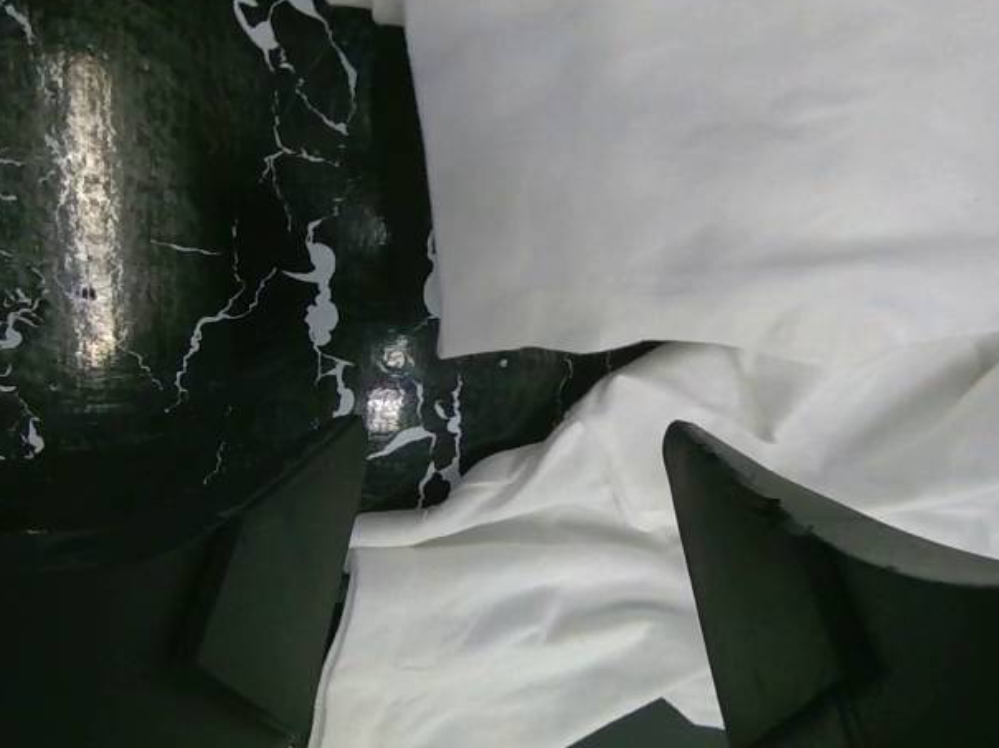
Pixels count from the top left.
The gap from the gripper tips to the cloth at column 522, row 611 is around 112mm.
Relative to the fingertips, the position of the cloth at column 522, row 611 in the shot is lower.
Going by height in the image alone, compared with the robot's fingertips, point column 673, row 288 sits higher.
